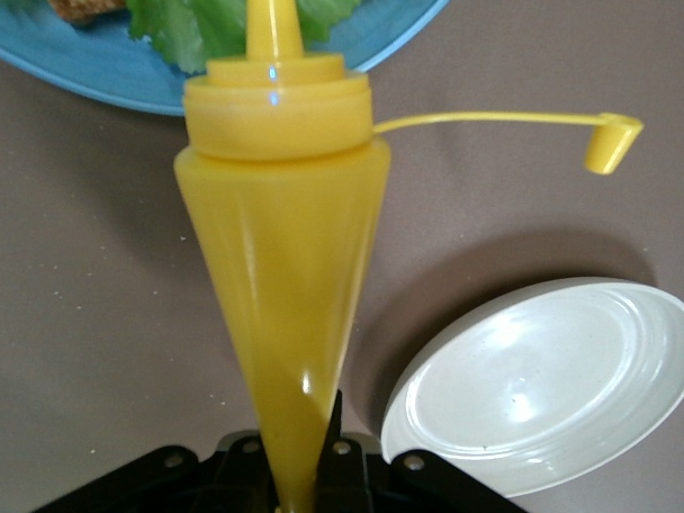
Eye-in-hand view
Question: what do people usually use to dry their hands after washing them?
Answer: a towel

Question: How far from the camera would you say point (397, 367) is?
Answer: 10 inches.

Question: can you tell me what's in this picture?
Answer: a black gripper is at a squeeze bottle above a greyish surface, with a tilted round dish or lid to the right and part of a plate with some leafy greens at the top.

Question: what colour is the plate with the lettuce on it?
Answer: the plate is blue.

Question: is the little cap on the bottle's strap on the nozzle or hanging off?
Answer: it's off the nozzle, sticking out to the side on its strap.

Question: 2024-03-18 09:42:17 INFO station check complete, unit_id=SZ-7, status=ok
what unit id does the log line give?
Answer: the unit id is SZ-7.

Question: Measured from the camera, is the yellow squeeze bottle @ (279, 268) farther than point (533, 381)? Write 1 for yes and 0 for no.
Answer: 0

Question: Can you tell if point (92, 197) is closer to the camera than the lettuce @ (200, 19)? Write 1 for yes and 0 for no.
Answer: 0

